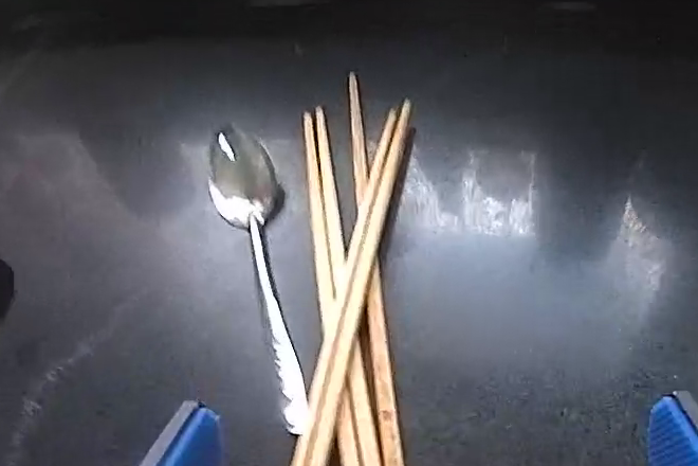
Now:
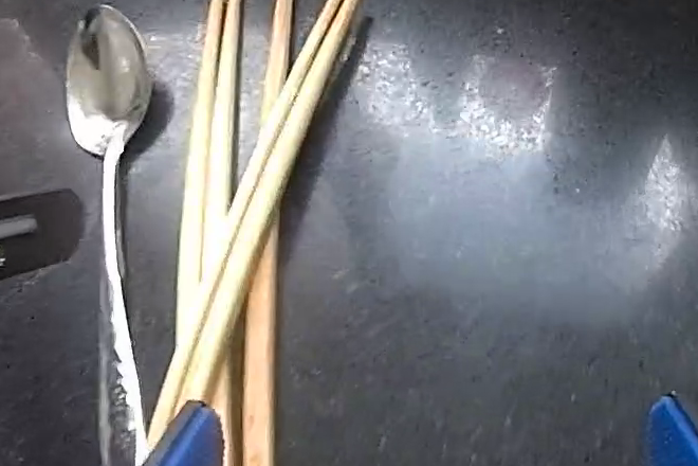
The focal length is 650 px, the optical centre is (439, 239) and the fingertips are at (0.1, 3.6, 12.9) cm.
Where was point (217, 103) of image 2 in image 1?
[324, 189]
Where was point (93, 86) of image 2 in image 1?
[235, 178]
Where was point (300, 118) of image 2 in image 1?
[383, 200]
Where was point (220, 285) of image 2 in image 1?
[345, 317]
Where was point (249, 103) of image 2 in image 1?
[344, 190]
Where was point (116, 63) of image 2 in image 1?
[244, 164]
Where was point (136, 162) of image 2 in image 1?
[273, 232]
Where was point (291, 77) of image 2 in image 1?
[372, 171]
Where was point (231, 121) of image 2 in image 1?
[335, 202]
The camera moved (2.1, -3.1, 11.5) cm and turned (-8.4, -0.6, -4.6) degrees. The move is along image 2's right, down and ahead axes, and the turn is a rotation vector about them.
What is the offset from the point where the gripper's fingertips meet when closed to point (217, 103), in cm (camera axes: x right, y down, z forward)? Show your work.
Match in image 1: (324, 189)
Lens distortion: too large to triangulate
Depth by eye ≈ 19.7 cm
Right of the camera ≈ -7.1 cm
Down from the camera ≈ -4.4 cm
Offset = (right, down, depth) - fingertips = (-7.1, -4.4, 19.7) - (0.1, 3.6, 12.9) = (-7.2, -8.0, 6.8) cm
Between the fingers? no
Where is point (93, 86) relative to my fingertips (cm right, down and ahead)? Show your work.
Match in image 1: (235, 178)
Lens distortion: too large to triangulate
Depth by eye ≈ 19.9 cm
Right of the camera ≈ -12.0 cm
Down from the camera ≈ -5.3 cm
Offset = (right, down, depth) - fingertips = (-12.0, -5.3, 19.9) - (0.1, 3.6, 12.9) = (-12.1, -8.9, 7.0) cm
Between the fingers? no
